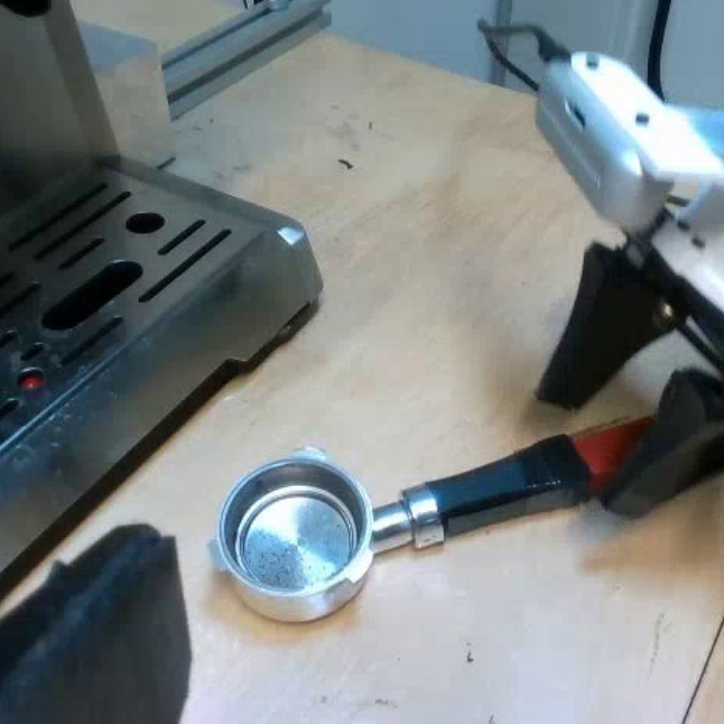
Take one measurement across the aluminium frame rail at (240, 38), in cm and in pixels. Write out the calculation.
True size ≈ 4.1 cm
Edge pixels: (229, 19), (257, 66)
Apparent size = √((257 − 229)² + (66 − 19)²) = 55 px
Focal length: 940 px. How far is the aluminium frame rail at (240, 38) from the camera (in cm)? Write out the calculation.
Depth = focal length × true size ÷ apparent size = 940 × 4.1 ÷ 55 = 70.1 cm
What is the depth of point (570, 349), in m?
0.408
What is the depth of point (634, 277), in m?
0.371
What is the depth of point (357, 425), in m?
0.461
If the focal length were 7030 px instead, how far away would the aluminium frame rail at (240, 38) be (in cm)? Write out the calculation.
Depth = focal length × true size ÷ apparent size = 7030 × 4.1 ÷ 55 = 524.1 cm
